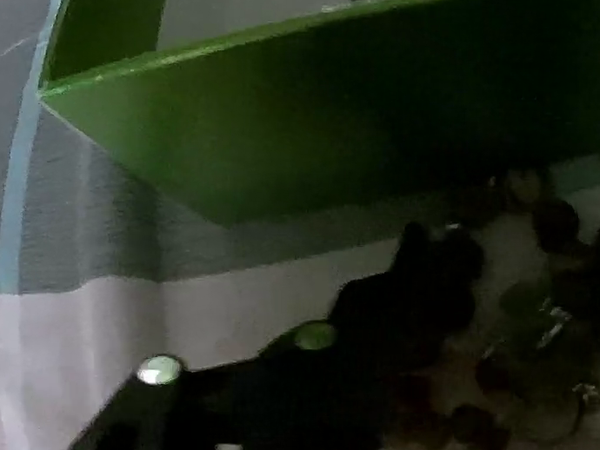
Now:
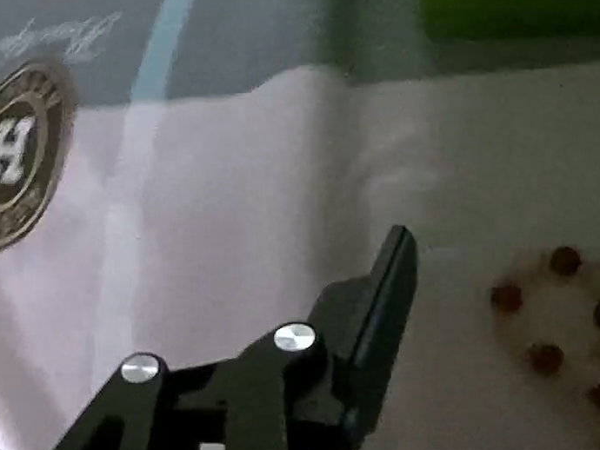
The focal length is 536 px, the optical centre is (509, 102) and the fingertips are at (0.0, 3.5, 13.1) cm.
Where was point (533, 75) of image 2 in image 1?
[346, 255]
